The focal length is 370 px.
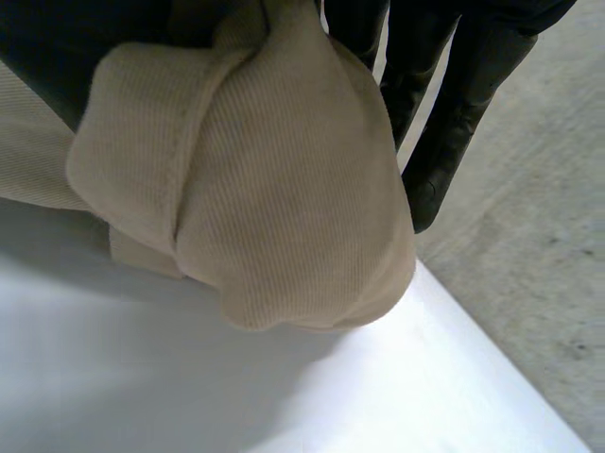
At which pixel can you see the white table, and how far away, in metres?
(285,397), 0.163 metres

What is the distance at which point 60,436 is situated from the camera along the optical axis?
3.85 inches

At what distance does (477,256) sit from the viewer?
548 millimetres

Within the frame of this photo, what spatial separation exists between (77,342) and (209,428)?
53mm

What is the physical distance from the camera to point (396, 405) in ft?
0.709

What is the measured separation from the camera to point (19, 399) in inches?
3.85

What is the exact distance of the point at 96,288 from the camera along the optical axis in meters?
0.140

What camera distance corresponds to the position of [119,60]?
65 mm

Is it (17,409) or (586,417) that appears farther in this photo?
(586,417)

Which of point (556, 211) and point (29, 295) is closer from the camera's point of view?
point (29, 295)

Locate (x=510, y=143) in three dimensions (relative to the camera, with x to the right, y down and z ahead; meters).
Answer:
(0.312, -0.117, 0.545)

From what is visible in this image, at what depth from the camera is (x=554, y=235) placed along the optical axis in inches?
19.46

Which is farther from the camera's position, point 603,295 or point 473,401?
point 603,295

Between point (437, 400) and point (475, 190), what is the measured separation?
39.5 cm

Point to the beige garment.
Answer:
(285, 170)

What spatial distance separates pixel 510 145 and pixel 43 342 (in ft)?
1.974

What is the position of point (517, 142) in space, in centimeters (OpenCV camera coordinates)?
(31.9, -11.8, 54.0)

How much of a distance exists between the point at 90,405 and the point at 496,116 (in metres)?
0.621

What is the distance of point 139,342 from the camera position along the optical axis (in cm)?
13.6
